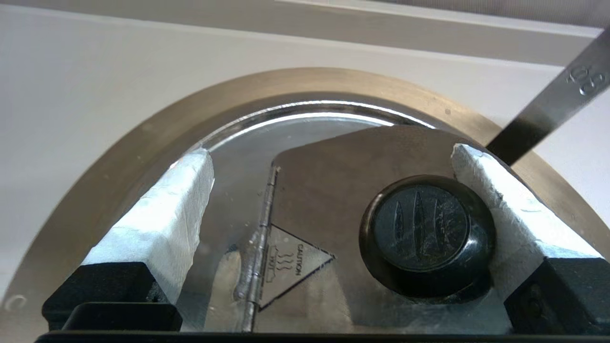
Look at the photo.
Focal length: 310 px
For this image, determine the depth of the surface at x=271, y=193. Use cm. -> About 17.9 cm.
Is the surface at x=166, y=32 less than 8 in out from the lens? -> No.
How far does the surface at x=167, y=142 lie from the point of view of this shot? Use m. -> About 0.188 m.
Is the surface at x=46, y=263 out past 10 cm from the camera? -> Yes.
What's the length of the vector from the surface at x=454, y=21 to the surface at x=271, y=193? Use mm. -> About 211 mm.
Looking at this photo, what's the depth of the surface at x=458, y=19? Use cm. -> About 25.4 cm.
